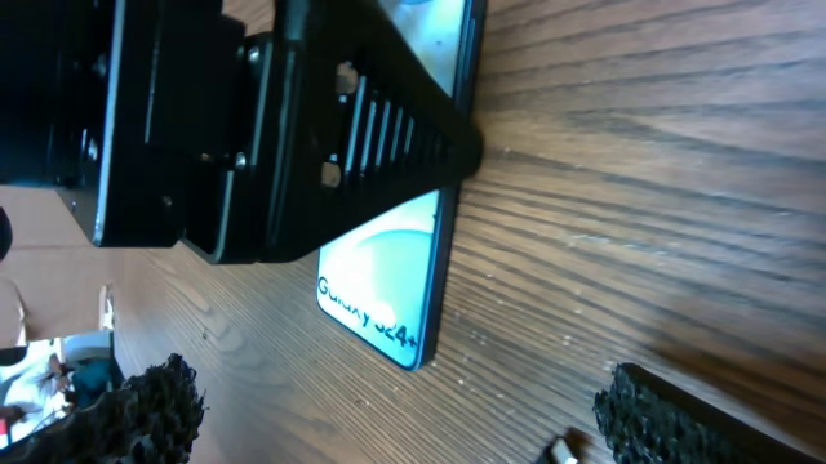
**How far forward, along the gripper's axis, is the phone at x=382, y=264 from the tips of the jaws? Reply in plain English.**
In the pointing direction, the distance still to close between the jaws and the phone at x=382, y=264 is 7.8 cm.

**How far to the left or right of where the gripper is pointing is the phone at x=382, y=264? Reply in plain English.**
The side offset from the fingertips to the phone at x=382, y=264 works out to 1.1 cm left.

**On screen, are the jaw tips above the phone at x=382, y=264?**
No.

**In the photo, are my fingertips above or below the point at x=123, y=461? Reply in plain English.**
The fingertips appear above the point at x=123, y=461 in the photo.

